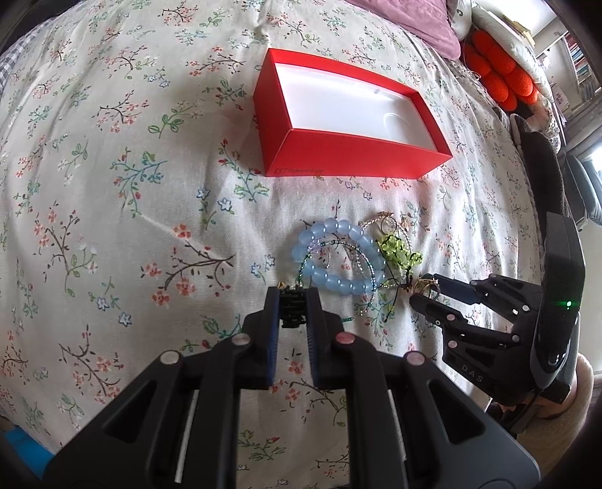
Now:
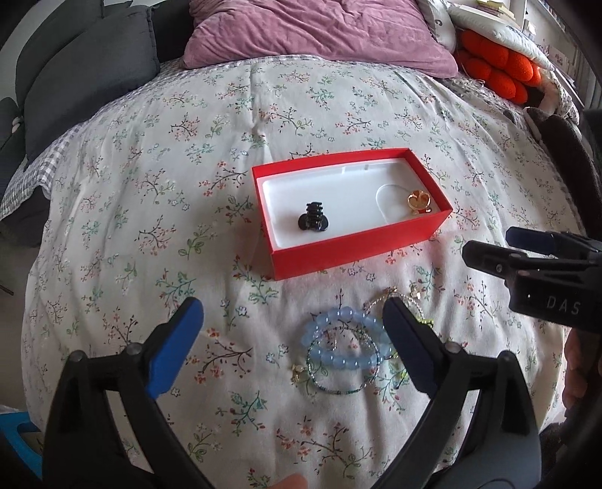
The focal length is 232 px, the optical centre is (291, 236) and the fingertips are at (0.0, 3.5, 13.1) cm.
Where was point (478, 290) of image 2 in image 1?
[455, 241]
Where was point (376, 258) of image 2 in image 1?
[371, 179]
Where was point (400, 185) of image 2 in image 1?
[404, 119]
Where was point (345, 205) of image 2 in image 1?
[355, 116]
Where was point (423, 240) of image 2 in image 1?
[412, 178]
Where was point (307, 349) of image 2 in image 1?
[299, 262]
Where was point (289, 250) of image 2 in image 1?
[306, 132]
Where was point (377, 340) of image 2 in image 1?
[371, 264]
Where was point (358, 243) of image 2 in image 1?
[364, 153]
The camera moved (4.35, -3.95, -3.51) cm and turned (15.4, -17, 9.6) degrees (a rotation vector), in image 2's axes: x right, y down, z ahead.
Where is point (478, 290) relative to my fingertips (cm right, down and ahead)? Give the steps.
Same point in image 1: (455, 241)
Lens distortion: too large to triangulate
Depth: about 18.6 cm
Right of the camera: about 20.4 cm
Down from the camera: about 5.8 cm
Offset = (right, down, depth) - fingertips = (20.4, 5.8, 18.6) - (0.0, 3.5, 13.1) = (20.4, 2.3, 5.5) cm
Is that point where the fingertips would close? no
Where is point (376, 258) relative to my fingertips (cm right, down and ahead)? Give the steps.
Same point in image 1: (371, 179)
Lens distortion: small
Corrected for the turn = (371, 179) rotated by (-15.4, 17, -9.6) degrees = (447, 219)
Parallax in x = 447 - 376 = 71 px
Pixels from centre = 447 - 291 = 156 px
Depth = (focal length * move right - pixels from centre * move ahead) / parallax = (232 * 4.35 - 156 * (-3.51)) / 71 = (1009.2 - (-547.56)) / 71 = 1556.76 / 71 = 21.9 cm
Right of the camera: about 8.5 cm
Down from the camera: about 2.1 cm
Offset = (right, down, depth) - fingertips = (8.5, 2.1, 21.9) - (0.0, 3.5, 13.1) = (8.5, -1.4, 8.8) cm
Is that point where the fingertips would close? no
